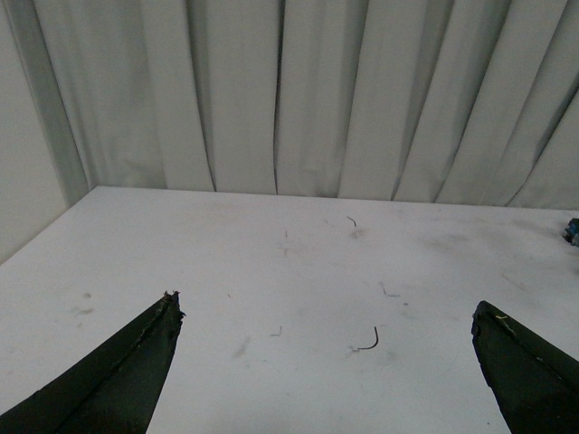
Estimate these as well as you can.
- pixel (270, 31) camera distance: 21.0 inches
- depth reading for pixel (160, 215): 25.0 inches
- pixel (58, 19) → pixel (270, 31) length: 12.5 inches
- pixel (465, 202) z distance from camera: 27.9 inches
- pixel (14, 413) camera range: 2.3 inches
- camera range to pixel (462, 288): 19.8 inches
